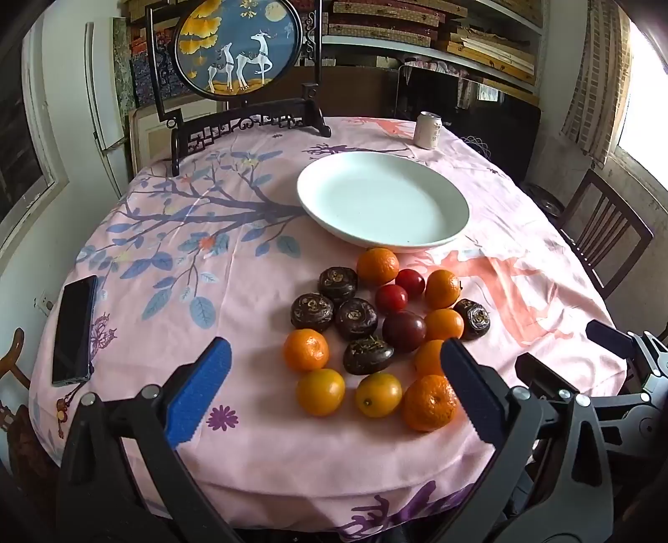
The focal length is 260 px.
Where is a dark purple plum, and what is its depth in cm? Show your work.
Pixel: (404, 331)
Edge pixels: (381, 331), (426, 331)
Apparent size = 426 - 381 = 45 px
Real size: about 3.8 cm
Depth = focal length * real size / apparent size = 260 * 3.8 / 45 = 22.0 cm
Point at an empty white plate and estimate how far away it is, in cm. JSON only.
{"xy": [382, 201], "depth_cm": 37.5}
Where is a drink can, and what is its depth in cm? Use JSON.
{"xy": [428, 130], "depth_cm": 53.1}
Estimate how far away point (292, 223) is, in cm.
33.6
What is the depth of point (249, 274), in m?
0.274
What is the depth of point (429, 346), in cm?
19.7
